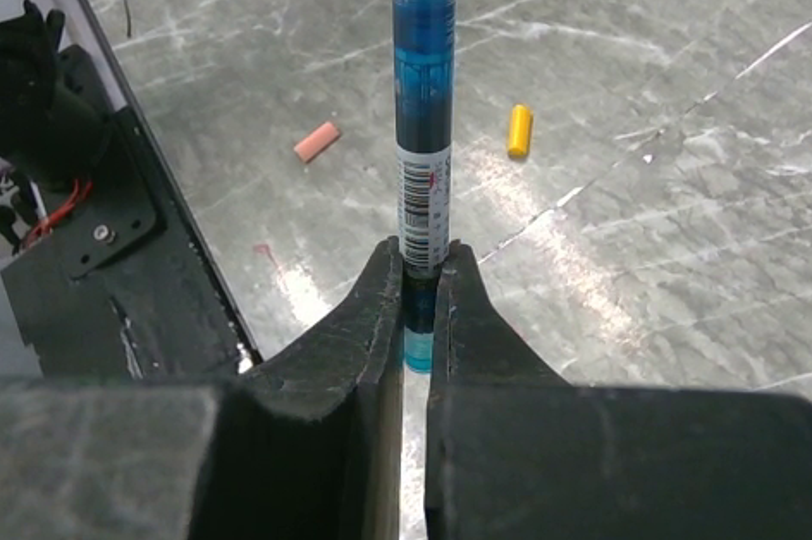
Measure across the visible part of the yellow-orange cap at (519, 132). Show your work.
Physical span ≈ 3.4 cm
Edges: (516, 157), (523, 105)
Apparent span = √((523 − 516)² + (157 − 105)²) = 52 px
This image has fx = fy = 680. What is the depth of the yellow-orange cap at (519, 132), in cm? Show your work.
Distance from the camera = focal length × physical span / apparent span = 680 × 3.4 / 52 = 44.5 cm
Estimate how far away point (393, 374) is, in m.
0.084
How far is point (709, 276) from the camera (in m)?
0.365
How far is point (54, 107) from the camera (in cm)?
42.8
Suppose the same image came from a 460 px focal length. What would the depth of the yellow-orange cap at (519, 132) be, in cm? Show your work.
Distance from the camera = focal length × physical span / apparent span = 460 × 3.4 / 52 = 30.1 cm
